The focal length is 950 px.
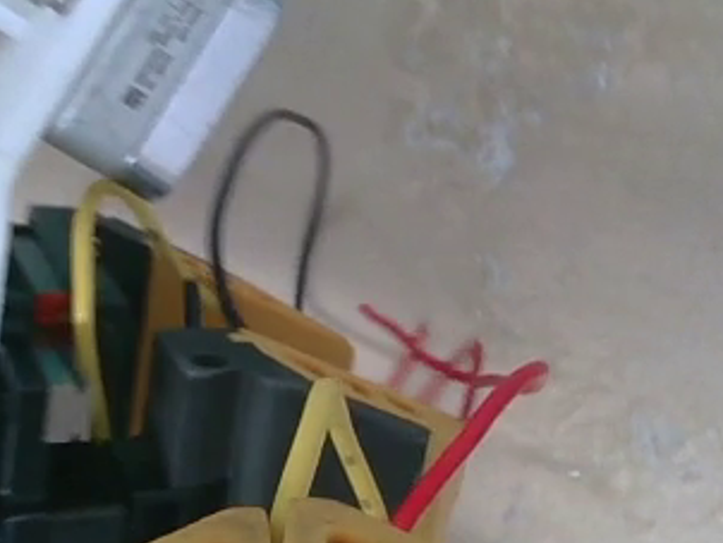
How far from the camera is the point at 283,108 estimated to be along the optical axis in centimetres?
36.6

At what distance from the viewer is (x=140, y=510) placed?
0.485ft

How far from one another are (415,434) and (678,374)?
0.536ft

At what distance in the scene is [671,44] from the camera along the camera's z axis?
32.3cm

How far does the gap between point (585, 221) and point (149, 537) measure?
0.210 meters

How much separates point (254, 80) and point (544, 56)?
11.3cm

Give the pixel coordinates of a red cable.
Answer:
(475, 424)

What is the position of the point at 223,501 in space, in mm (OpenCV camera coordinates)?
(-23, 37, 154)

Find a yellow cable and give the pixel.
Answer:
(331, 434)

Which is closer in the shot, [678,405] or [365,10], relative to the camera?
[678,405]

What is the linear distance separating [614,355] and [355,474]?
0.578 feet

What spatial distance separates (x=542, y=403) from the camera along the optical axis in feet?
1.023

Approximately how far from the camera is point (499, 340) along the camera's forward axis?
0.320 meters

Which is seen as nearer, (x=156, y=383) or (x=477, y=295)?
(x=156, y=383)

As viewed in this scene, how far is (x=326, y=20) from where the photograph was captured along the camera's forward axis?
0.369 m

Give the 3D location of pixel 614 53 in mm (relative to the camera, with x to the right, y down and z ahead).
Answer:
(86, -75, 329)

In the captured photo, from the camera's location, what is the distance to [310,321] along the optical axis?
0.238 m

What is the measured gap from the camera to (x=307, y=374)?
0.160 m

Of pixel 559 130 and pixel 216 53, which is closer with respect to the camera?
pixel 216 53
